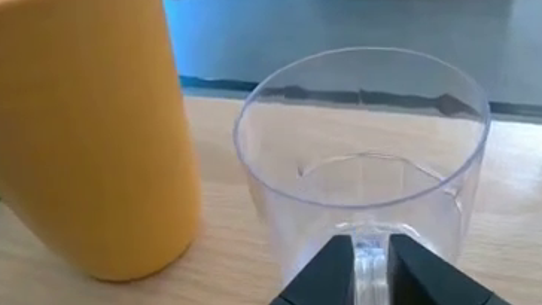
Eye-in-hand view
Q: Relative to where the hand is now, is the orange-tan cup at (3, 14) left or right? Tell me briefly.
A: Easy: left.
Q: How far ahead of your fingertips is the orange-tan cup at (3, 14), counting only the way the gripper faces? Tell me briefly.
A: 1.0 inches from the fingertips.
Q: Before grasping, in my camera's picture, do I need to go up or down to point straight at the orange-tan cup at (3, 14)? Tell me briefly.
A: Direction: up.
